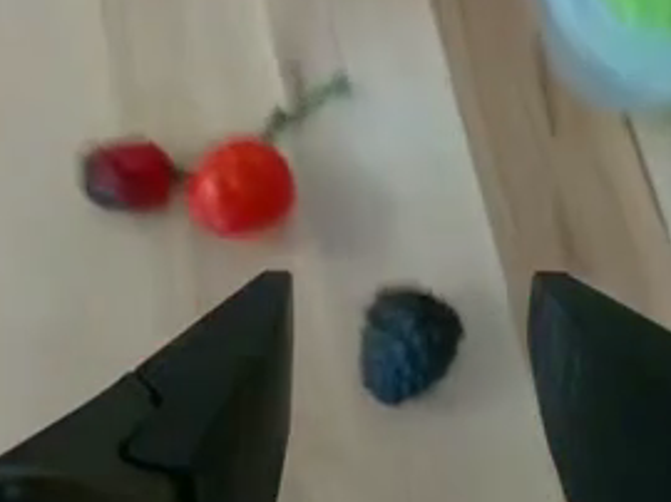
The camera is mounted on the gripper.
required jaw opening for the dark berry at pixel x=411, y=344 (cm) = 2.1
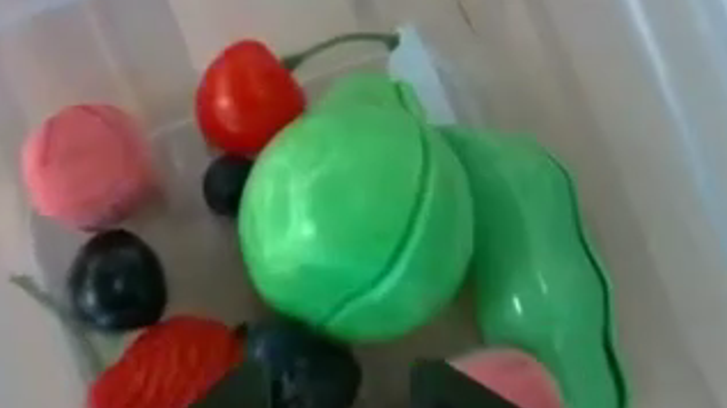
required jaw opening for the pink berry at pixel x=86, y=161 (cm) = 3.0
